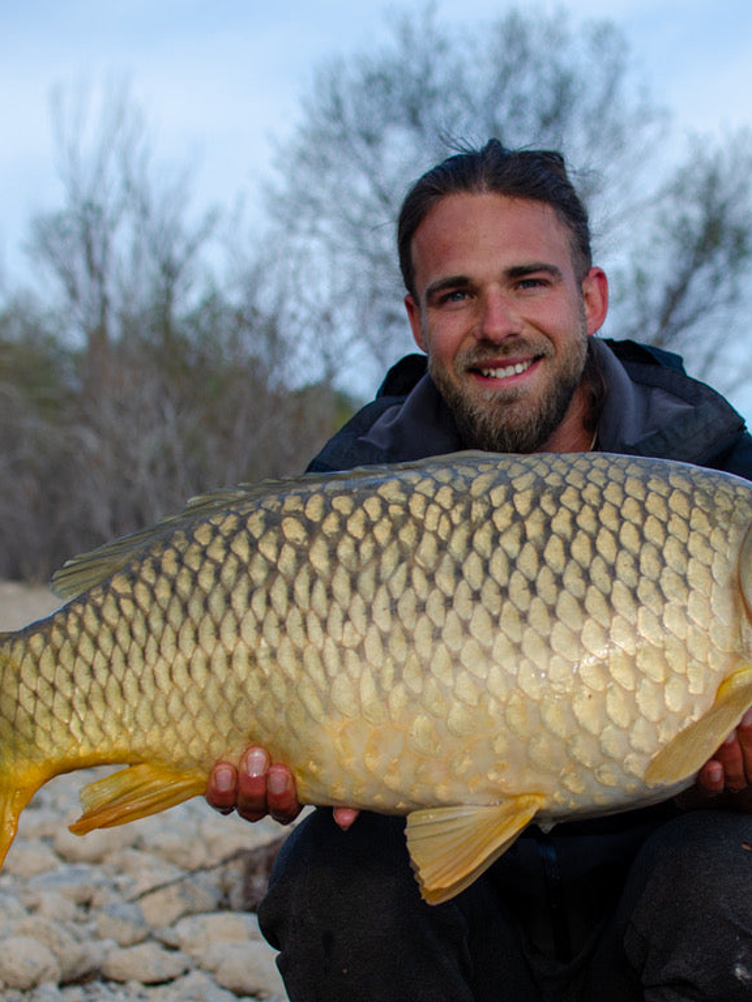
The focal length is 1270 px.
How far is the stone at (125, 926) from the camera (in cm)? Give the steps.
Edges: (95, 925), (148, 925)
Real size ≈ 12.4 cm
Size in the image = 148 − 95 = 53 px
Distance = focal length × real size ÷ size in the image = 1270 × 12.4 ÷ 53 = 297.1 cm
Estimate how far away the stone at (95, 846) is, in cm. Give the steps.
Edges: (52, 843), (136, 839)
Real size ≈ 23.2 cm
Size in the image = √((136 − 52)² + (843 − 839)²) = 84 px
Distance = focal length × real size ÷ size in the image = 1270 × 23.2 ÷ 84 = 350.8 cm
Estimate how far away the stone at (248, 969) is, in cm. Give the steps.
Edges: (204, 968), (277, 968)
Real size ≈ 16.0 cm
Size in the image = 277 − 204 = 73 px
Distance = focal length × real size ÷ size in the image = 1270 × 16.0 ÷ 73 = 278.4 cm
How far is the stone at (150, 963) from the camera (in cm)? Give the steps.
Edges: (101, 963), (189, 963)
Real size ≈ 19.1 cm
Size in the image = 189 − 101 = 88 px
Distance = focal length × real size ÷ size in the image = 1270 × 19.1 ÷ 88 = 275.6 cm
